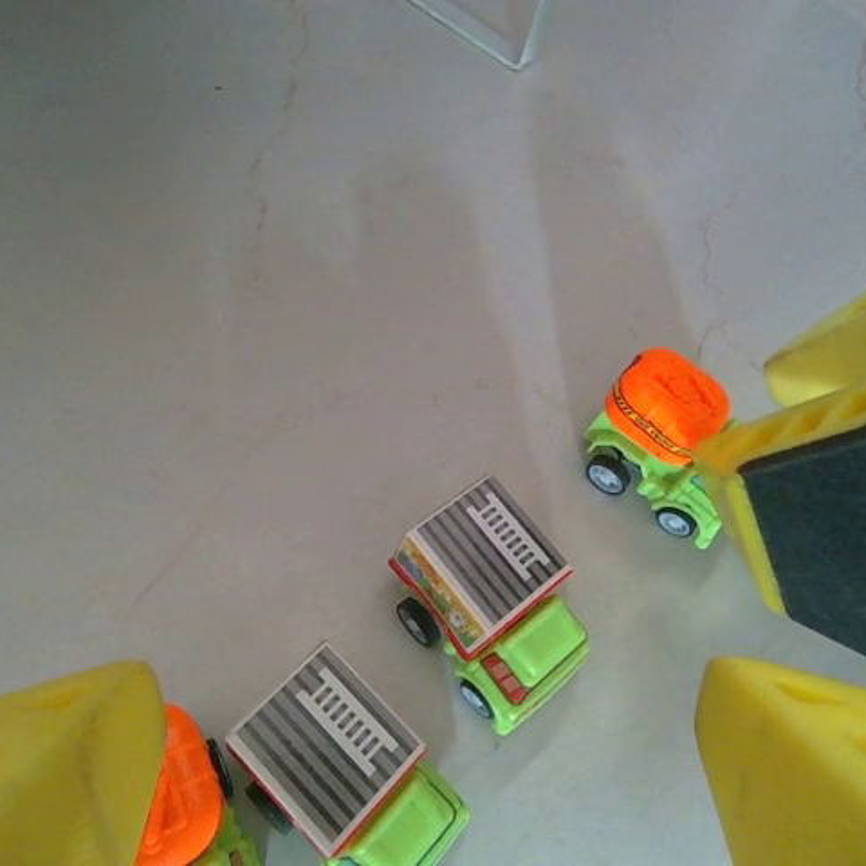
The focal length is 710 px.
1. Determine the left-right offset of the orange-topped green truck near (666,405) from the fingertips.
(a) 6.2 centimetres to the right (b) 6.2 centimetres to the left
a
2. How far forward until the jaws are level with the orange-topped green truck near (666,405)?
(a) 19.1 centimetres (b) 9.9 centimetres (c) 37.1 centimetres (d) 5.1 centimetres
b
